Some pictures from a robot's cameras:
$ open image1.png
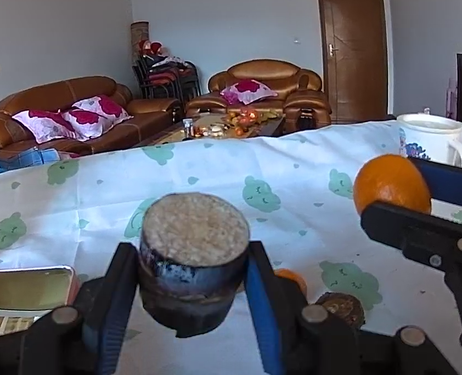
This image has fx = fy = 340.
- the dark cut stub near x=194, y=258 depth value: 3.9 inches
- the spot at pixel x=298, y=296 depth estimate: 3.6 inches
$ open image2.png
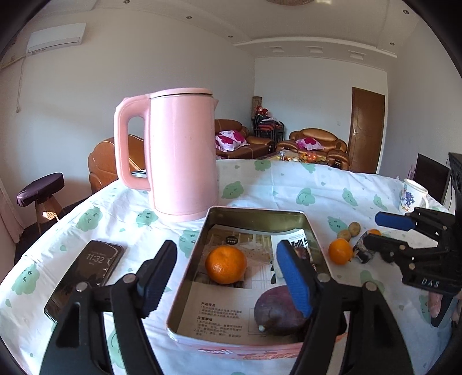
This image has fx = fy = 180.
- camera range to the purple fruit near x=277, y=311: 4.5 inches
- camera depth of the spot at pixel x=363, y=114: 111.6 inches
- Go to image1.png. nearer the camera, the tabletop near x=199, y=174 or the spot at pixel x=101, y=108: the tabletop near x=199, y=174
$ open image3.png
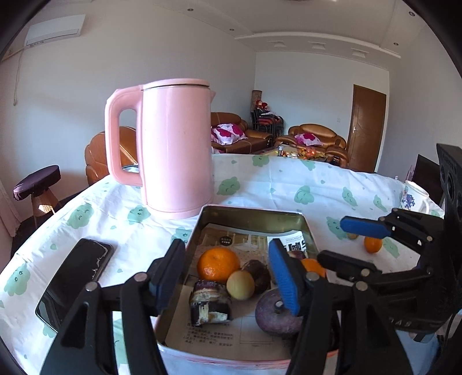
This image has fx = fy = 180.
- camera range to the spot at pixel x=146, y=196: 11.5 inches
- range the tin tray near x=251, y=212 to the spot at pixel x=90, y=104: 91.2 inches
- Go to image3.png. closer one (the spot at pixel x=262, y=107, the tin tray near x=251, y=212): the tin tray near x=251, y=212
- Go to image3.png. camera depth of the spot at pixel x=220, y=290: 5.6 inches
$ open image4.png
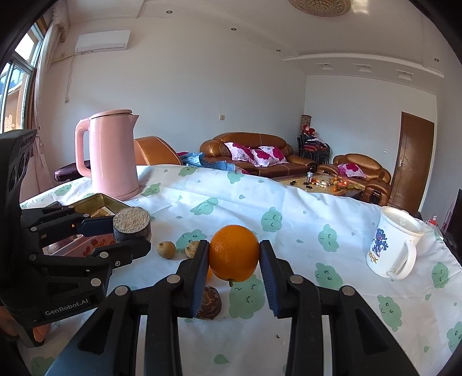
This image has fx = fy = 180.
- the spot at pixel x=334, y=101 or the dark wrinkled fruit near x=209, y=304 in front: the dark wrinkled fruit near x=209, y=304
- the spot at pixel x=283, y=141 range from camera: 137.0 inches
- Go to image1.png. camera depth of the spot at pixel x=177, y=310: 4.1 inches
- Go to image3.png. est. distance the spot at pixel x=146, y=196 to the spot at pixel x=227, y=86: 150.1 inches
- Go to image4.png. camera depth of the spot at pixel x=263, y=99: 124.7 inches
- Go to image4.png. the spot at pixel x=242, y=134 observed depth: 114.0 inches
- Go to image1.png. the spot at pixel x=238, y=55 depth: 163.0 inches
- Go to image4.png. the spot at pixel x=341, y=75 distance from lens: 114.3 inches
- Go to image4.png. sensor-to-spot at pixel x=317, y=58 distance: 100.2 inches
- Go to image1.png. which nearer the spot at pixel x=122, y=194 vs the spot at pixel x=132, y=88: the spot at pixel x=122, y=194
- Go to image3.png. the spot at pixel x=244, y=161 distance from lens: 16.6 inches
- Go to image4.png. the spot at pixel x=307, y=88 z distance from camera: 147.0 inches
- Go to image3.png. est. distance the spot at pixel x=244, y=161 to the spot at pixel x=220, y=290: 13.0 inches
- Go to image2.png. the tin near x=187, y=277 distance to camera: 6.3 inches
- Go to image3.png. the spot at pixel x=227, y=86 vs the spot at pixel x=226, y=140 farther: the spot at pixel x=227, y=86
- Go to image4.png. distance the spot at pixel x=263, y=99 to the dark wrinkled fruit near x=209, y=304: 147.3 inches
